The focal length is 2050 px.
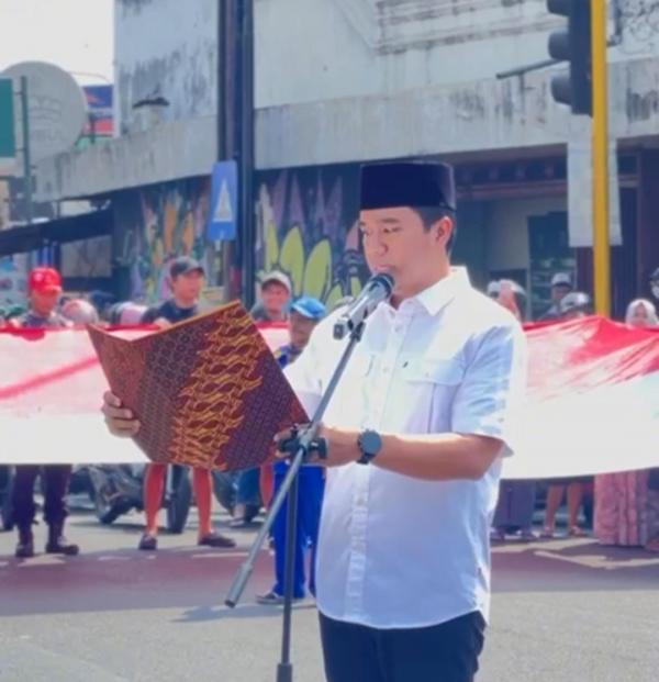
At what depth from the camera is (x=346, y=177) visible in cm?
2486

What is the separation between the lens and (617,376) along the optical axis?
45.0 feet

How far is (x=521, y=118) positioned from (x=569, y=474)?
914cm

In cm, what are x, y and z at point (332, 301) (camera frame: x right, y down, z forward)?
(3, -48, 2505)

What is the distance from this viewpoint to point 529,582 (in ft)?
40.6

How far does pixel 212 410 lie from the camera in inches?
188

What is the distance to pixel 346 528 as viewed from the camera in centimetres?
484

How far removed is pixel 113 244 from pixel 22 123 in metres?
2.99

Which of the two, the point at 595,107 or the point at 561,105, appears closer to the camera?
the point at 595,107

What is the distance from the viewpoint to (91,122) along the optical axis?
1485 inches

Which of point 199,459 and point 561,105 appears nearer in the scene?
point 199,459

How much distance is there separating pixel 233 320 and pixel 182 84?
26566mm

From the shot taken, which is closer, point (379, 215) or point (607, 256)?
point (379, 215)

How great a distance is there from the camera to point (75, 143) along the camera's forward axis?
32250 millimetres

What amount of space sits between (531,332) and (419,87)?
33.5 ft

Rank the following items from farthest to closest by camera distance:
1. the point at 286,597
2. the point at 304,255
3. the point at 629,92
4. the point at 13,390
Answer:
the point at 304,255 > the point at 629,92 > the point at 13,390 > the point at 286,597

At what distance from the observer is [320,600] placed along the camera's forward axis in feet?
16.0

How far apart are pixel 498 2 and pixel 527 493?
11080 millimetres

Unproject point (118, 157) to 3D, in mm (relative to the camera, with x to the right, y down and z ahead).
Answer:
(-2994, -2598, 28969)

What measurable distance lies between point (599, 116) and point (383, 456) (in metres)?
10.8

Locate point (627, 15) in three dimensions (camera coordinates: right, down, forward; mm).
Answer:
(3273, -3569, 22453)

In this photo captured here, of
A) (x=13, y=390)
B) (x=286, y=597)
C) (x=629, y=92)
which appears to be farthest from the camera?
(x=629, y=92)

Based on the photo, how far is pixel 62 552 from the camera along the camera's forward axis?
548 inches
